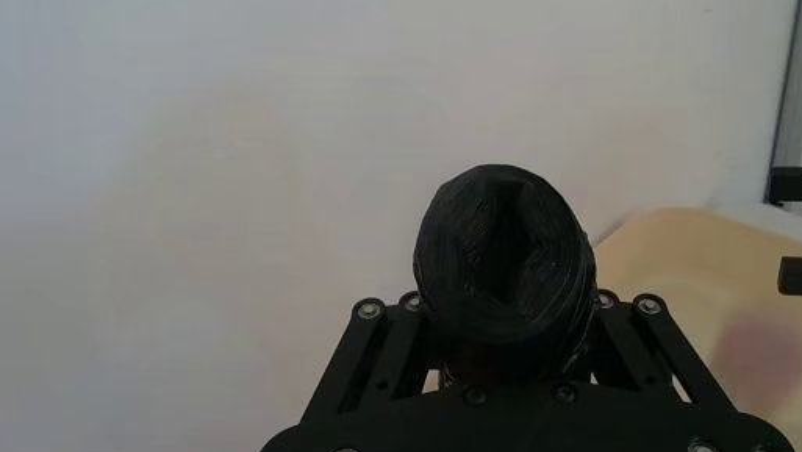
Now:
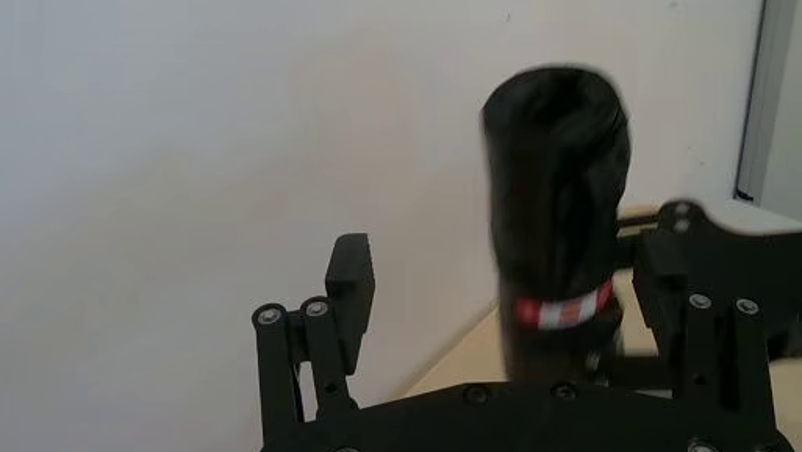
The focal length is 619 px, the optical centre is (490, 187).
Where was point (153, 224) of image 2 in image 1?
[223, 206]
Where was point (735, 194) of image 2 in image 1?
[766, 198]
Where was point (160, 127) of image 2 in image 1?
[233, 116]
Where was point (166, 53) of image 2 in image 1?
[242, 48]
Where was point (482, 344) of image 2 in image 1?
hidden
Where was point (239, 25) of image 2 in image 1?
[307, 23]
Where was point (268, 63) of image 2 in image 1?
[330, 59]
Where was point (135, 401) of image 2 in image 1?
[198, 372]
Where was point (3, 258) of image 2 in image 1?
[95, 232]
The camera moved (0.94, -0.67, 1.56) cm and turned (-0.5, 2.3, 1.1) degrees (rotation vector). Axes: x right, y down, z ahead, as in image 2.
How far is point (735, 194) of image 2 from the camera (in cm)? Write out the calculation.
In image 1: (766, 198)
Lens distortion: small
With the camera's turn undone = (766, 198) rotated by (0.5, -2.3, -1.1) degrees = (737, 187)
Disparity in y = 187 - 194 = -7 px, too small to triangulate
Estimated depth ≈ 86.7 cm
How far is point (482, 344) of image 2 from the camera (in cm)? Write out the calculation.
In image 1: hidden, so can't triangulate
Estimated depth ≈ 45.9 cm
